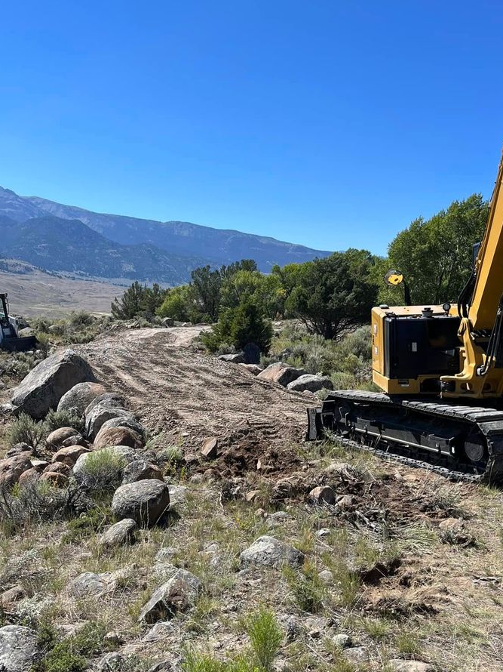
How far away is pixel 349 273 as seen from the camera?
28.5 metres

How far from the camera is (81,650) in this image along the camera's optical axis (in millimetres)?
4359

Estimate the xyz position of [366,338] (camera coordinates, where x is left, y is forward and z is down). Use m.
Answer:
(-4.29, 22.49, 0.11)

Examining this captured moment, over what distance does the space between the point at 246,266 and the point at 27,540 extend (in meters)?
41.2

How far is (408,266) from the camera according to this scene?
27.7 meters

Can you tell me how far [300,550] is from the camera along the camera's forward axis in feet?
19.7

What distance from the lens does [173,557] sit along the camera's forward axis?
5.89 metres

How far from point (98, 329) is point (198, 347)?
10.6 meters

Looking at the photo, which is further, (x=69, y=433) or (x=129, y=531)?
(x=69, y=433)

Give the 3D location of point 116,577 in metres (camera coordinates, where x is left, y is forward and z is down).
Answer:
(1.24, 5.46, 2.23)

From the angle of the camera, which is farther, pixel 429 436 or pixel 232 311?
pixel 232 311

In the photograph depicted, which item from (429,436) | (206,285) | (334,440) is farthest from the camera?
(206,285)

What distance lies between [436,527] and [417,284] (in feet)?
72.1

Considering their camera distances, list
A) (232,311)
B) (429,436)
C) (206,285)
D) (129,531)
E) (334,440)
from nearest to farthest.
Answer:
(129,531) → (429,436) → (334,440) → (232,311) → (206,285)

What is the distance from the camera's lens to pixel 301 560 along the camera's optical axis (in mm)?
5697

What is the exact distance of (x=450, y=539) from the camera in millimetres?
6266

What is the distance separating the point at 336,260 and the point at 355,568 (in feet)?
82.6

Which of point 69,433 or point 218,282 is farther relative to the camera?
point 218,282

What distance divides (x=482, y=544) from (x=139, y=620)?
357cm

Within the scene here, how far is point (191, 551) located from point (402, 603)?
7.09 ft

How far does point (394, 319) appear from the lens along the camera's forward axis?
30.4 feet

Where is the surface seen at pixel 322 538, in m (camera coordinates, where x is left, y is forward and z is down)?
(-0.77, 6.45, 2.19)

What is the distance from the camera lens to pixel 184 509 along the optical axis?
7.39 metres
